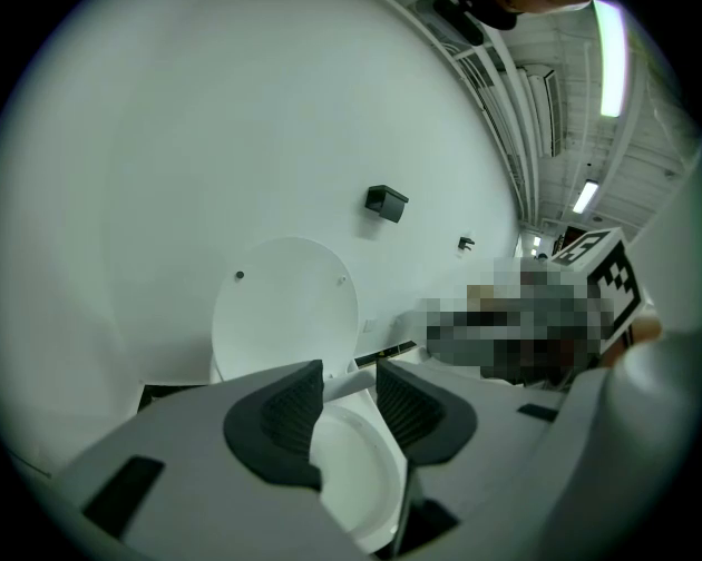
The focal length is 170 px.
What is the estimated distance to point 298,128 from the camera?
0.472 metres

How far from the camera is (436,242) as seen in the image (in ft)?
3.751

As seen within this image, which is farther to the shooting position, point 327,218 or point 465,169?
point 465,169

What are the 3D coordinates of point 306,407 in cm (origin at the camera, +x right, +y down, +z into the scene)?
(-2.4, 6.9, 7.6)

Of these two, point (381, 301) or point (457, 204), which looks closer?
point (381, 301)

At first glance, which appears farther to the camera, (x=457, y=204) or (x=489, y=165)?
(x=489, y=165)

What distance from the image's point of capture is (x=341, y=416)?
410 millimetres

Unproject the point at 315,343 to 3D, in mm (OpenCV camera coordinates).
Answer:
(-96, 173, 438)

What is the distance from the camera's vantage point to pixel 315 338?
0.436 m

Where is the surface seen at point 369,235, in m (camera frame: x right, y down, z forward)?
(0.091, -0.223, 0.808)

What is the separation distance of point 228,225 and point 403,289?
102.5cm

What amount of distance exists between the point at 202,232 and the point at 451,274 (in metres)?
1.781

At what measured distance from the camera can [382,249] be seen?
34.91 inches

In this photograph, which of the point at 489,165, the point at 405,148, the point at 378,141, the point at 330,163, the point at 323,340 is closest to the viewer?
the point at 323,340

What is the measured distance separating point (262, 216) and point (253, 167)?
174 millimetres

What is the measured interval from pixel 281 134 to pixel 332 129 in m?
0.209

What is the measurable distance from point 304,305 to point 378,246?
57.3cm

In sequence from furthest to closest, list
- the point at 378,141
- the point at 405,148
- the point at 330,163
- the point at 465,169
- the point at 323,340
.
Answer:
the point at 465,169
the point at 405,148
the point at 378,141
the point at 330,163
the point at 323,340

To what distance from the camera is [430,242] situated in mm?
1105

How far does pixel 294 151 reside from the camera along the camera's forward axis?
503mm

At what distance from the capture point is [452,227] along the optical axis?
47.94 inches

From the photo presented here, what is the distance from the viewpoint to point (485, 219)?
1.598 metres

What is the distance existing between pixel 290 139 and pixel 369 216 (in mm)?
468
